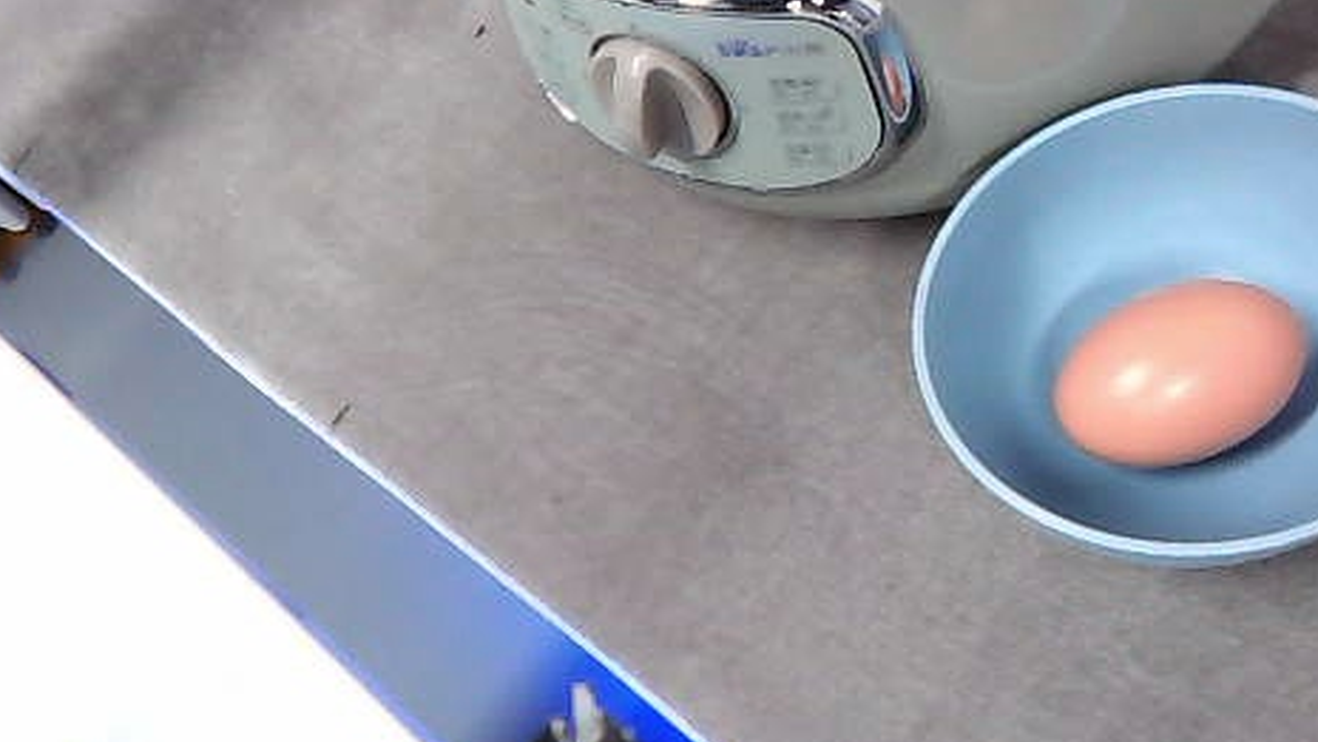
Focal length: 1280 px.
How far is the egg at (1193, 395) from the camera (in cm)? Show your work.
True size ≈ 4.2 cm
Endpoints: (1143, 295), (1220, 450)
Apparent size = √((1220 − 1143)² + (450 − 295)²) = 173 px
Distance = focal length × true size ÷ apparent size = 1280 × 4.2 ÷ 173 = 31.1 cm
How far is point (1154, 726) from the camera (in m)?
0.32
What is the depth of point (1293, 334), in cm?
30.5
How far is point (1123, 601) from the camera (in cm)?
33.2
